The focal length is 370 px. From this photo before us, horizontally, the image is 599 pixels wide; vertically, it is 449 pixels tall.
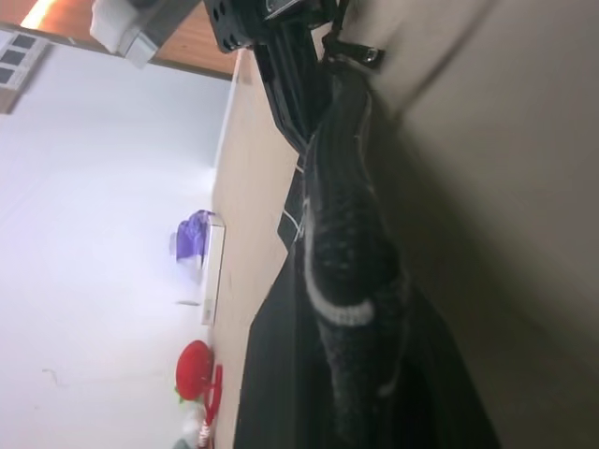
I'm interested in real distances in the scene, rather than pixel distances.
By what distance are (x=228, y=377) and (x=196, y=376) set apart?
16.2 centimetres

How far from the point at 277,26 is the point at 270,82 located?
0.023 metres

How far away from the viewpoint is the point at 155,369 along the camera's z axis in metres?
0.682

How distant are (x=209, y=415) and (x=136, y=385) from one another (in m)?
0.203

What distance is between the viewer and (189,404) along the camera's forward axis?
0.661 m

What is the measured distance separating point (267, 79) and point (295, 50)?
18mm

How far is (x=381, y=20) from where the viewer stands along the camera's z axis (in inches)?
6.90

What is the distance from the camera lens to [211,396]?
0.534m

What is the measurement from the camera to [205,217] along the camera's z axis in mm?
777

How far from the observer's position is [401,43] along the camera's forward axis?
0.527 ft

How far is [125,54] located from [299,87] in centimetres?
8.9

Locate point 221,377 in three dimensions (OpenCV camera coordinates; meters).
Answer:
(-0.113, 0.217, 0.530)

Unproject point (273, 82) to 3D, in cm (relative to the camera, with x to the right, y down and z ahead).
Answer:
(-1.1, -6.3, 16.1)

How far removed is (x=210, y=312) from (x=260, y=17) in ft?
1.928

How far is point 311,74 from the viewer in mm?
158

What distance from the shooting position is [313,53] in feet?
0.519

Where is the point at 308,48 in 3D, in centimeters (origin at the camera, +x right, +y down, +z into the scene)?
(0.4, -7.7, 15.7)

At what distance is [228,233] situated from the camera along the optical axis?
23.86 inches
